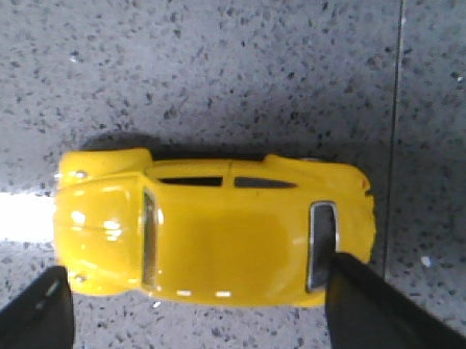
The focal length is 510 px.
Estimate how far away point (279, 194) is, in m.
0.151
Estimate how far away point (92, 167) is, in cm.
16.5
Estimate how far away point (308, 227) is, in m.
0.150
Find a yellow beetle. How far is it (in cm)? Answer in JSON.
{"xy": [194, 230], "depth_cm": 15.1}
